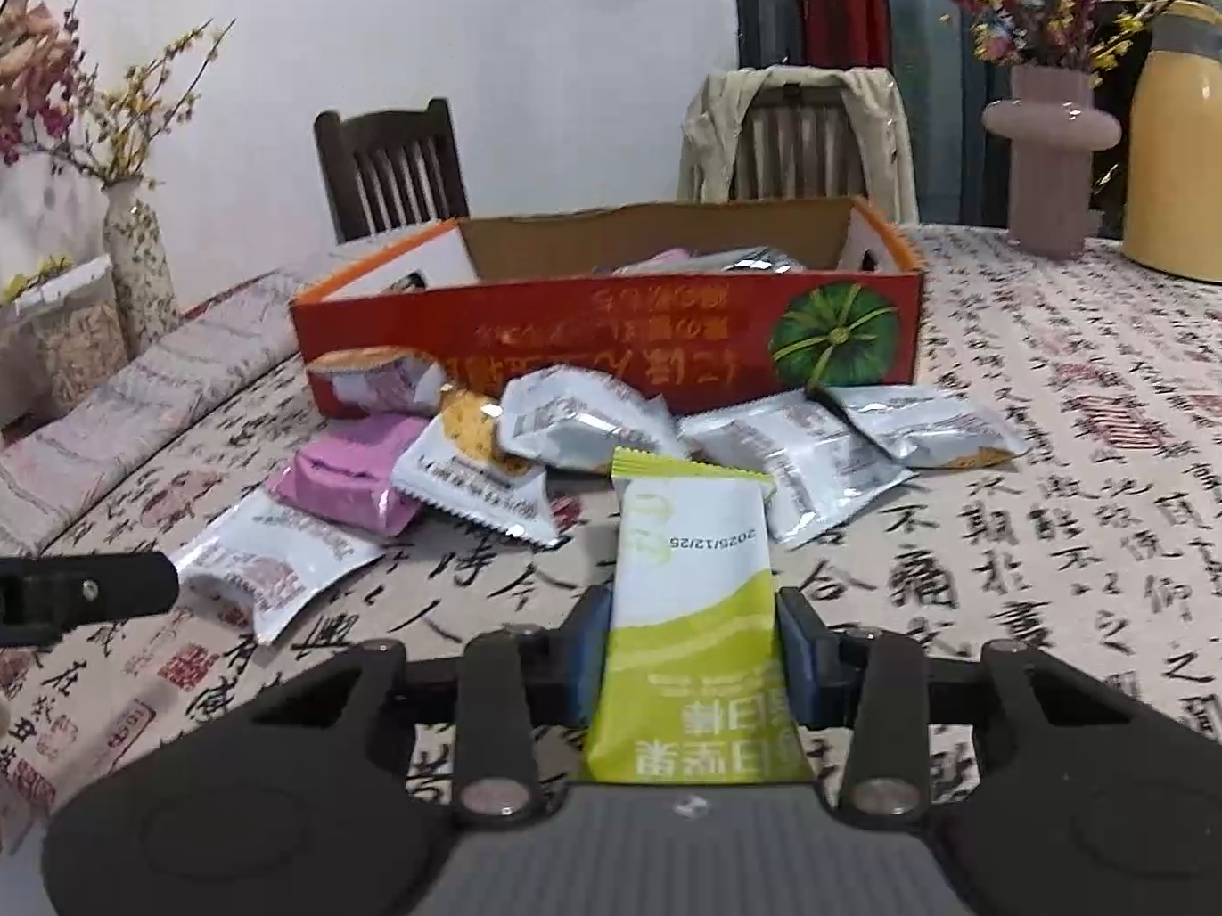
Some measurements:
Operator: The yellow thermos jug is the target. Which way does the green-and-white snack bar packet located at 693,706 have to move in the image to reach it, right or left?
Robot: right
Operator: In the wrist camera image, does the white foil snack packet located at 565,416 need to be moved right or left to be at the yellow thermos jug?
Robot: right
Operator: Going by the picture alone, is the red cardboard box located at 515,295 up or down from the green-and-white snack bar packet located at 693,706? One word.
Robot: up
Operator: Thinking about the yellow thermos jug, would the green-and-white snack bar packet located at 693,706 need to go farther away from the camera or closer to the camera to end up in the same spot?
Robot: farther
